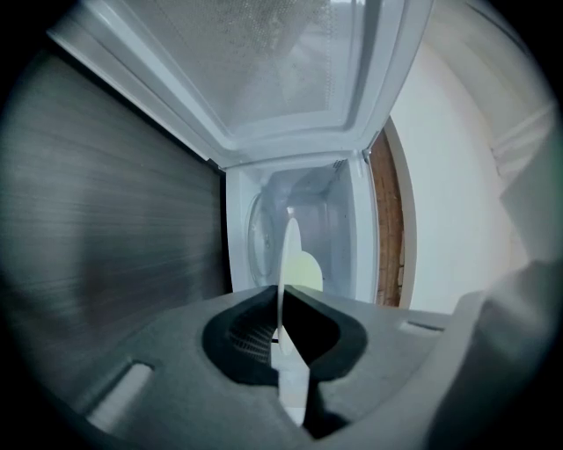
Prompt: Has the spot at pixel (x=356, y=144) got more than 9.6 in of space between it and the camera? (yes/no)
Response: No.

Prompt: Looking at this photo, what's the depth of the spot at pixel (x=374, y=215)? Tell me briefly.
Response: About 6.9 in from the camera.

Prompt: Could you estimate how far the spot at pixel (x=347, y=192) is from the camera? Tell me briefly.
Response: Approximately 7.8 in.

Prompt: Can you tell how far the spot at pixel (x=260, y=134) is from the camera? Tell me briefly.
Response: Depth: 5.8 in.

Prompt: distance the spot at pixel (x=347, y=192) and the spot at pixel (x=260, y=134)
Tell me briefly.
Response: Close to 6.2 in.

